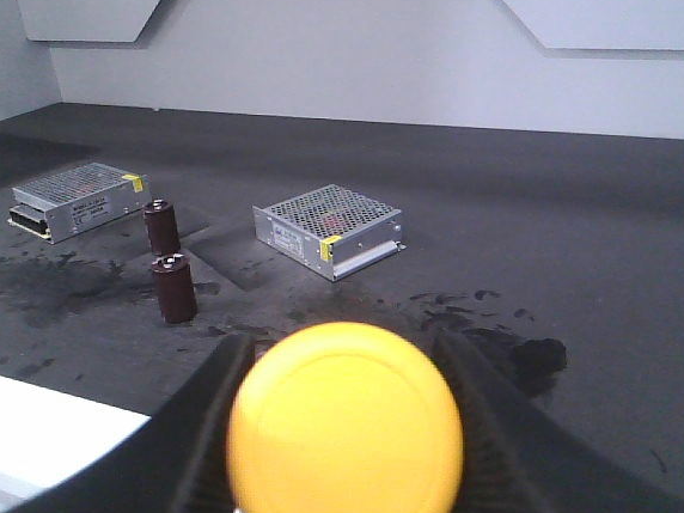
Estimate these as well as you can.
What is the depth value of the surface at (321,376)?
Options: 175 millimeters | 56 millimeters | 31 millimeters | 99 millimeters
99 millimeters
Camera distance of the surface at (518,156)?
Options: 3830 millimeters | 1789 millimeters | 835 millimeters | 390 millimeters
835 millimeters
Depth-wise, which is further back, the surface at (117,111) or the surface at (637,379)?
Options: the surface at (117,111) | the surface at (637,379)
the surface at (117,111)
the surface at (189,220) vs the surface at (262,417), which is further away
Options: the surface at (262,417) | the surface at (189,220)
the surface at (189,220)
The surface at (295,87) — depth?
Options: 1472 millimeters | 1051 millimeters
1051 millimeters
